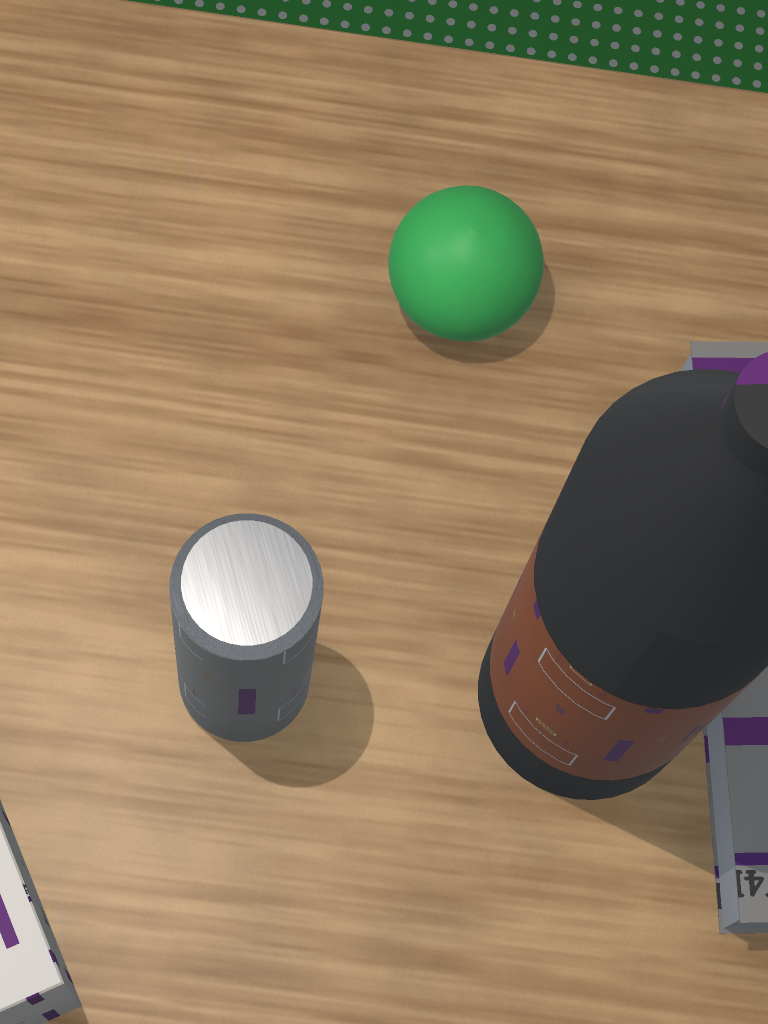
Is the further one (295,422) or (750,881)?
(295,422)

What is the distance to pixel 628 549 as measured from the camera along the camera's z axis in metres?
0.55

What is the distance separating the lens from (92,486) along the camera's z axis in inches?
31.64

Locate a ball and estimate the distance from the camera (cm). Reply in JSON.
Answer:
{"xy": [466, 263], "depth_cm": 78.2}

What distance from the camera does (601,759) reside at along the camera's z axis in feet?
2.31

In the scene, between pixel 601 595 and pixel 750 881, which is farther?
pixel 750 881

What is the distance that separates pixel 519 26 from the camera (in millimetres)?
1848

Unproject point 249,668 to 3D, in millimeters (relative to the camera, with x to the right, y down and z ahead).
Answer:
(-46, 54, 660)

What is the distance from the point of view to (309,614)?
0.65 meters

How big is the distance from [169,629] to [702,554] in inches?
12.17

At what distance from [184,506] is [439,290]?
140mm

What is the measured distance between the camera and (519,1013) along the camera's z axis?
2.443ft

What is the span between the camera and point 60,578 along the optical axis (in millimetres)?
789

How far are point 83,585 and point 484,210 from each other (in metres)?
0.23

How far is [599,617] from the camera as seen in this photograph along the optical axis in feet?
1.91

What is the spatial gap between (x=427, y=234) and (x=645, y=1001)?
32.0 centimetres

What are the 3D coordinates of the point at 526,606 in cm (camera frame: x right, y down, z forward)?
(4.9, 3.2, 65.7)

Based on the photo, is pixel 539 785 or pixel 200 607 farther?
pixel 539 785
